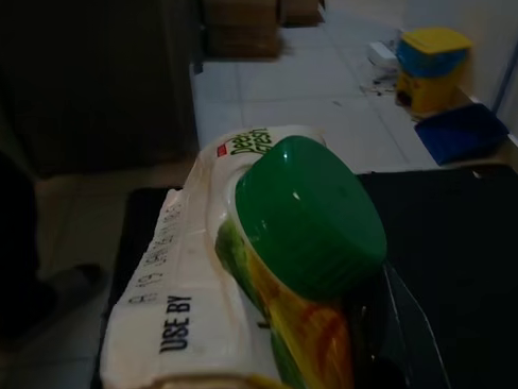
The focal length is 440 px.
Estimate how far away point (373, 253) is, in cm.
7.1
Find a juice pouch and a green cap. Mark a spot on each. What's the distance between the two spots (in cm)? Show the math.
Juice pouch: pixel (212, 317), depth ≈ 6.2 cm
Green cap: pixel (309, 217), depth ≈ 6.6 cm
Offset across the image ≈ 2.0 cm
Depth offset = 6.6 − 6.2 = 0.4 cm
Total distance = √(offset across the image² + depth offset²) = √(2.0² + 0.4²) = 2.0 cm
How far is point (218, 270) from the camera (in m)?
0.065
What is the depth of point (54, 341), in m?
0.937
